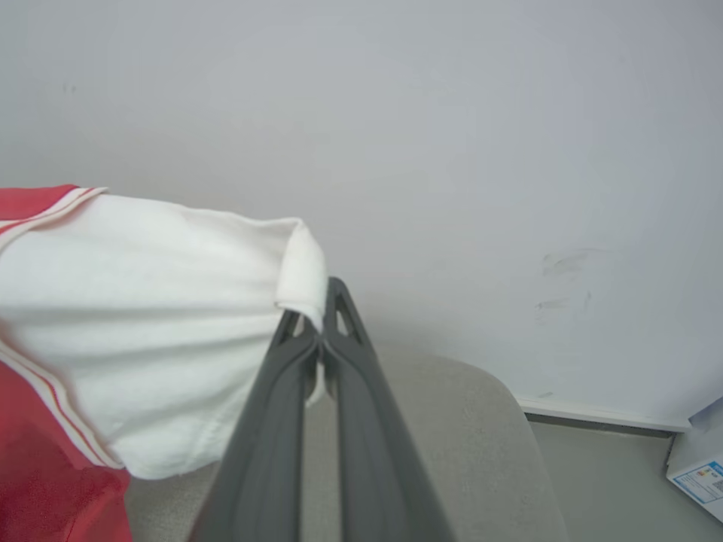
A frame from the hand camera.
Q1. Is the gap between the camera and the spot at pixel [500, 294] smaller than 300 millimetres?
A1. nope

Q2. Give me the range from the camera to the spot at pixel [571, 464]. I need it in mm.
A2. 748 millimetres

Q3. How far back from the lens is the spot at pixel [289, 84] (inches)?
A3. 16.6 inches

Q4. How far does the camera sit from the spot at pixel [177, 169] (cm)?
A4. 47.3 centimetres

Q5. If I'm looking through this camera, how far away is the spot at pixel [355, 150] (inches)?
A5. 18.8 inches

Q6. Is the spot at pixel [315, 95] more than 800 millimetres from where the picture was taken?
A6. nope

